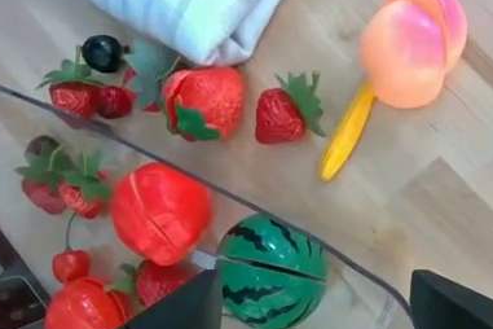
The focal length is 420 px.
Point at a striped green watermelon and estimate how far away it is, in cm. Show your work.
Position in the image: (271, 272)
Edges: (219, 251), (320, 302)
Apparent span = √((320 - 219)² + (302 - 251)²) = 113 px
True span ≈ 5.7 cm
Distance = focal length × true span / apparent span = 420 × 5.7 / 113 = 21.2 cm
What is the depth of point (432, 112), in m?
0.234
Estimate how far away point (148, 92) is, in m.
0.256
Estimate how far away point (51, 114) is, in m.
0.311
